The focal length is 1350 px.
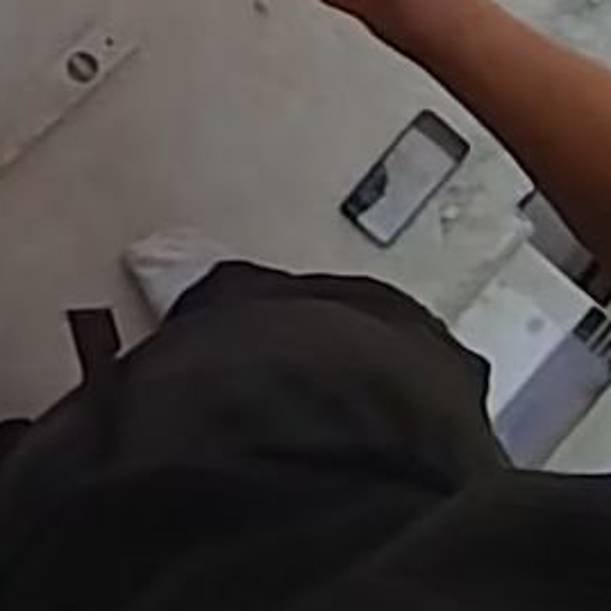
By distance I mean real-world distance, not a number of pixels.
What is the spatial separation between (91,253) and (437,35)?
1079 millimetres

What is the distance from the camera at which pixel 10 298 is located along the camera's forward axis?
5.508ft

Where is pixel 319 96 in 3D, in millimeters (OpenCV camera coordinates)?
(16, -255, 1629)

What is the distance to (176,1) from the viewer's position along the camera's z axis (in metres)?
1.611

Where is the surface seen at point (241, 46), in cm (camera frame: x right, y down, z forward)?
(-7.8, -31.6, 163.1)

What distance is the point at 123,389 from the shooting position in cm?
69.3

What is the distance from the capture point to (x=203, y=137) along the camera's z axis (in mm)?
1678

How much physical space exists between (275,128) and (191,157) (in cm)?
11.4

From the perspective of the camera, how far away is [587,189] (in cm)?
63.3

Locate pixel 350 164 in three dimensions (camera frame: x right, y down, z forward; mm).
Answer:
(56, -173, 1647)

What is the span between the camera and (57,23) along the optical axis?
1.580 m

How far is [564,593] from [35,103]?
1367 millimetres

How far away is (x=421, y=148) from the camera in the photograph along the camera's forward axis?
5.374ft

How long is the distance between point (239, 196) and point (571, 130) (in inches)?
42.70

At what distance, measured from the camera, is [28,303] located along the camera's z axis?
1.684 meters

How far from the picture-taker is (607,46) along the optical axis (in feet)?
5.690
